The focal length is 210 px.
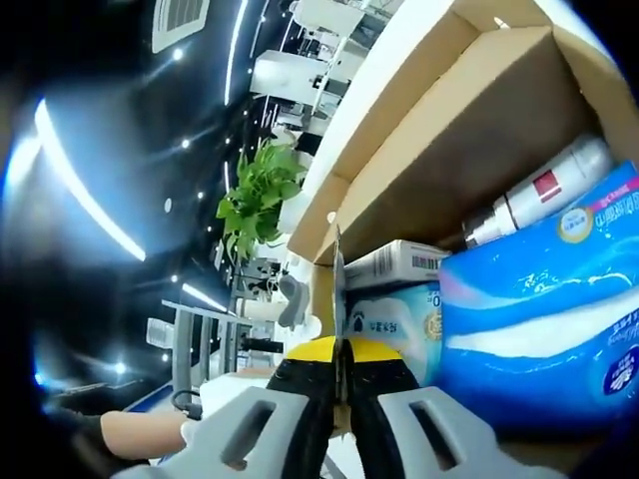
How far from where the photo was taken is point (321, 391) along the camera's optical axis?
0.204 ft

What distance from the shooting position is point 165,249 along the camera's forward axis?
8.220ft

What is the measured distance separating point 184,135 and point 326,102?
9.483 ft

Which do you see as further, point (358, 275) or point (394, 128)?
point (394, 128)

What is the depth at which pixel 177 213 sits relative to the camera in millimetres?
2729

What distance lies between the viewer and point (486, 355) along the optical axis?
6.7cm

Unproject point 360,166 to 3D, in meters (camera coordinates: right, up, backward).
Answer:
(0.035, 0.113, -0.290)

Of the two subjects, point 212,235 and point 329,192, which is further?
point 212,235

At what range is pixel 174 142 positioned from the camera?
2.099 m

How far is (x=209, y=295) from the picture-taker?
4.129m

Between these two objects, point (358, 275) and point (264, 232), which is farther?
point (264, 232)

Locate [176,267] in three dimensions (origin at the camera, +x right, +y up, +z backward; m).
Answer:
(-2.827, -0.423, -2.905)

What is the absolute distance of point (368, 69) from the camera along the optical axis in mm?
498

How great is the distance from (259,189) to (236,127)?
4963 millimetres

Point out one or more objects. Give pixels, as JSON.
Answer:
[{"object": "spray bottle", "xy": [545, 190]}, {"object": "blue tissue pack", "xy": [540, 299]}]

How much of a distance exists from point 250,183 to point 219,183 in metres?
4.541

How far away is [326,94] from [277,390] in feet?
15.432

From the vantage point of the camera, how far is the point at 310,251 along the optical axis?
25.7 centimetres
